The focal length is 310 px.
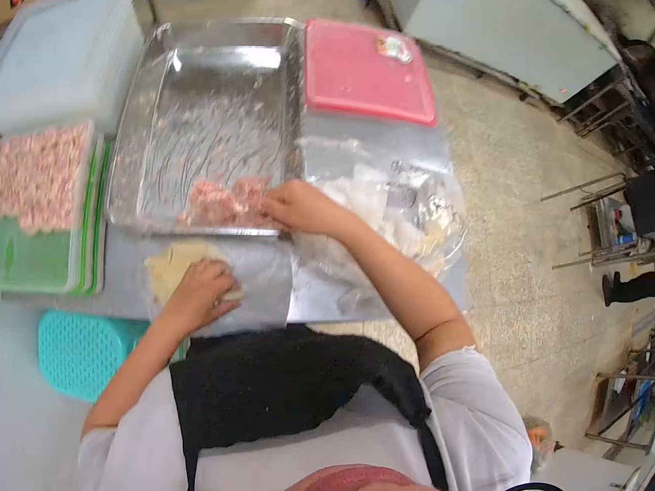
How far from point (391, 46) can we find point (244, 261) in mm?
650

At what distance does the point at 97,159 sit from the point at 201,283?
0.966ft

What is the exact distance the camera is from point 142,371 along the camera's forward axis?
33.9 centimetres

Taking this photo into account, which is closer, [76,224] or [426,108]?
[76,224]

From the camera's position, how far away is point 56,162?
1.146 feet

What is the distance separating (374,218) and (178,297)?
13.47 inches

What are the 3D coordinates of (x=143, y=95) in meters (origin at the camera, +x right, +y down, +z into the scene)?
(-0.348, -0.299, 0.474)

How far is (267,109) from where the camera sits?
1.870 feet

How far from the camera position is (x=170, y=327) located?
37.6 cm

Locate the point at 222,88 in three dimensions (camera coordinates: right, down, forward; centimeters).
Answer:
(-20.9, -33.0, 55.7)

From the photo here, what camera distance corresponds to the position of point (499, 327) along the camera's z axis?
62.49 inches

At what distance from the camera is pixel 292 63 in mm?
556

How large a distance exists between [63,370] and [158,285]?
52.6 cm

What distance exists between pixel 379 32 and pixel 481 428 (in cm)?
88.0

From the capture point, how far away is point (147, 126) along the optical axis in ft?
1.634

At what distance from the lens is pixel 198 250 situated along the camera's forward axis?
0.488 m

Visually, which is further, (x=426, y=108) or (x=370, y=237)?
(x=426, y=108)

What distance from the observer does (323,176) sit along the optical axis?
52.4 centimetres

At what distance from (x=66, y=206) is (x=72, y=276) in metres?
0.108

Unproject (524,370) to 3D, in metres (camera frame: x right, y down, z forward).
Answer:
(1.318, 0.794, 1.606)
